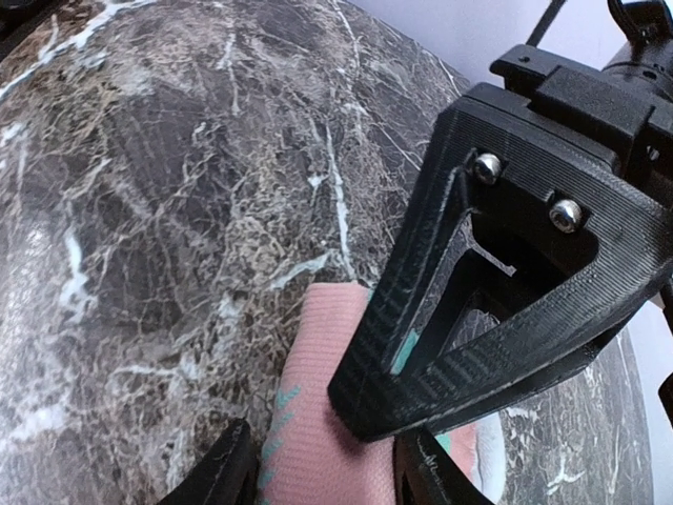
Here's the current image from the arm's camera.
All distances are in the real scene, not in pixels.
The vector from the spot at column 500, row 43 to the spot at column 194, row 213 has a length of 0.501 meters.
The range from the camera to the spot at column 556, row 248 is 0.068 meters.
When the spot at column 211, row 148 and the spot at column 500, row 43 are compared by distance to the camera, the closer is the spot at column 211, row 148.
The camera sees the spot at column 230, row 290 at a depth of 0.126 meters.
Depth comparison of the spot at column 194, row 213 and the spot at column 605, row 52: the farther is the spot at column 605, row 52.
